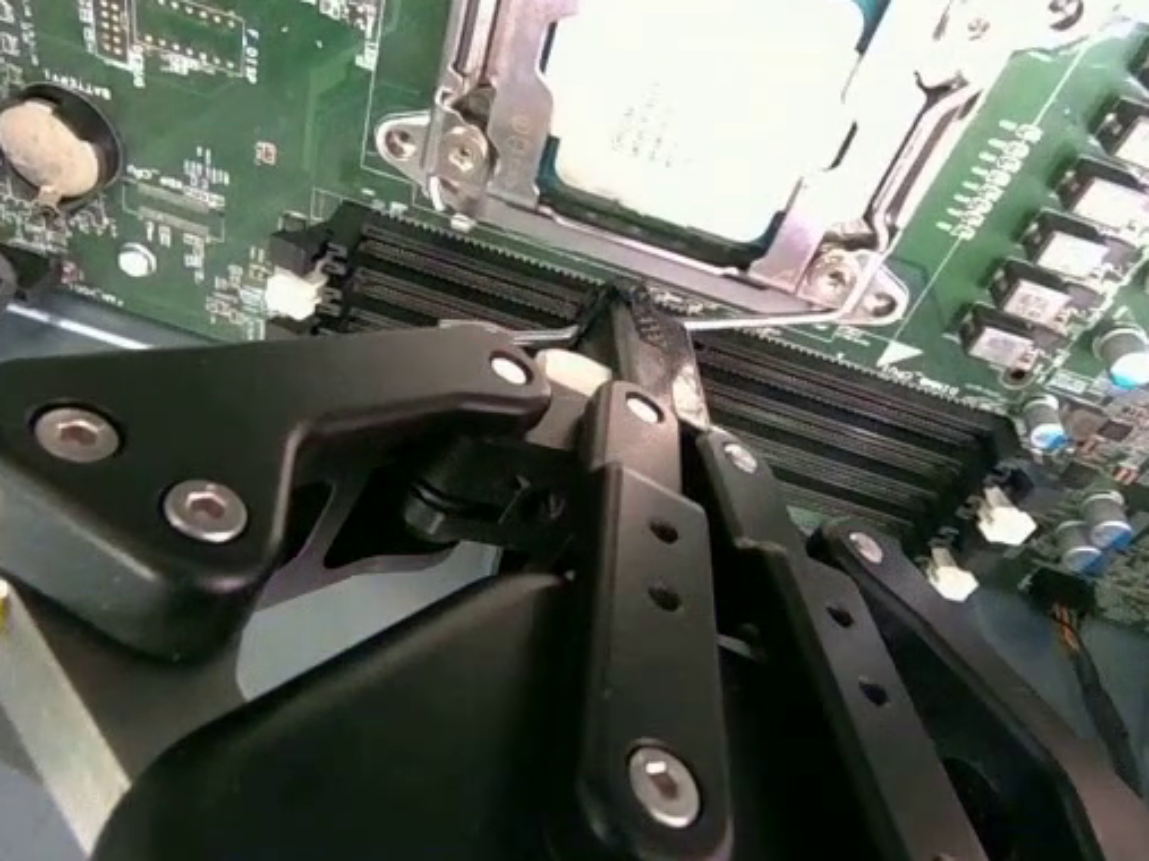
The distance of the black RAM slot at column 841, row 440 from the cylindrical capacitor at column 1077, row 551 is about 5.7 centimeters.
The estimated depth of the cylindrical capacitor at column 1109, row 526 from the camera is 18.7 centimeters.
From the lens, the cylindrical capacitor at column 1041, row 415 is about 17.5 centimeters away.
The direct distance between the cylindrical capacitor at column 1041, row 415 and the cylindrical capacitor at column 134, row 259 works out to 19.0 centimeters.
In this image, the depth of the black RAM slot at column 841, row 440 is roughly 19.1 centimeters.
